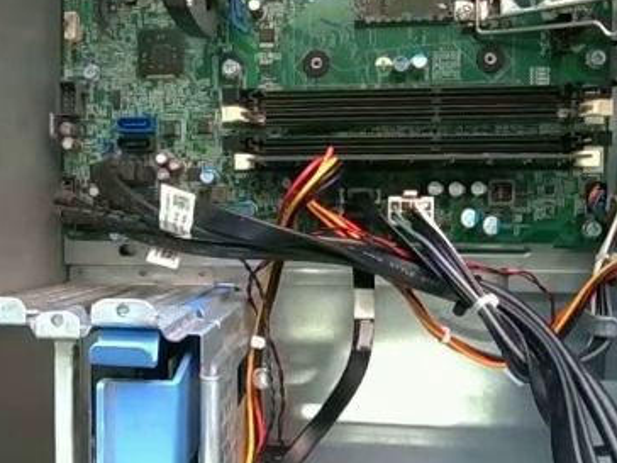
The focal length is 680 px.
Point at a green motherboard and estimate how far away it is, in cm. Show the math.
Pixel: (324, 36)
Edge pixels: (63, 44), (612, 44)
Apparent size = 612 - 63 = 549 px
Actual size: about 24.3 cm
Distance from the camera = focal length * actual size / apparent size = 680 * 24.3 / 549 = 30.1 cm
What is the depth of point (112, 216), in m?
0.26
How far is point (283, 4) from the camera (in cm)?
30.2
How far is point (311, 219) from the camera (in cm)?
26.6
